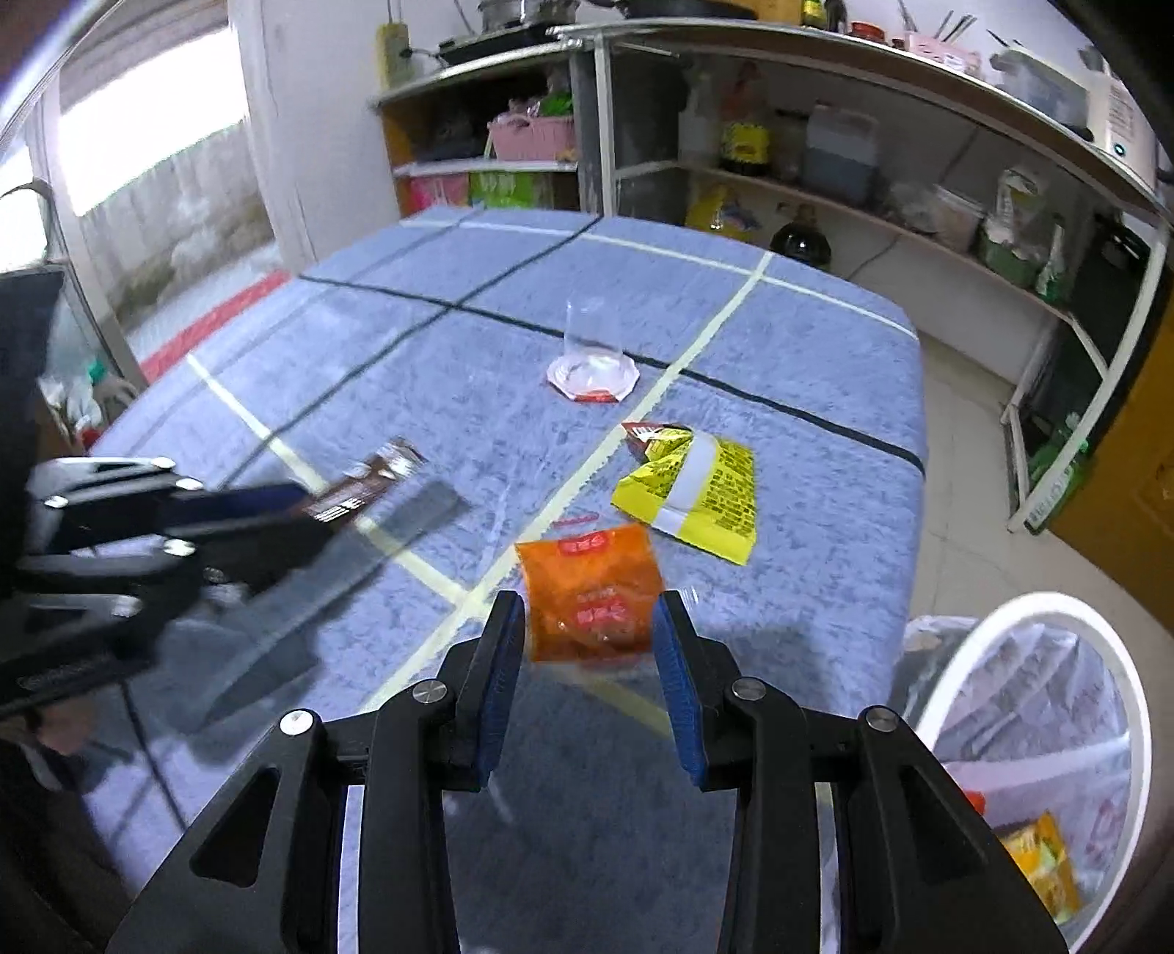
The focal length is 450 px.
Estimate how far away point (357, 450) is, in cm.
20.0
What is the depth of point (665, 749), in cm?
11.4
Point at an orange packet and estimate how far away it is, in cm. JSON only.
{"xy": [591, 599], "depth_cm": 14.4}
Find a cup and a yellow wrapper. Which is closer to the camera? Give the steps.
Cup: at (591, 344), depth ~ 24.2 cm
Yellow wrapper: at (698, 492), depth ~ 15.0 cm
Compare the depths: 15.0 < 24.2
Closer: yellow wrapper
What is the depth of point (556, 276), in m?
0.308
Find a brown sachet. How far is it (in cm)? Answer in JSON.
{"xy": [366, 481], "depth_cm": 13.6}
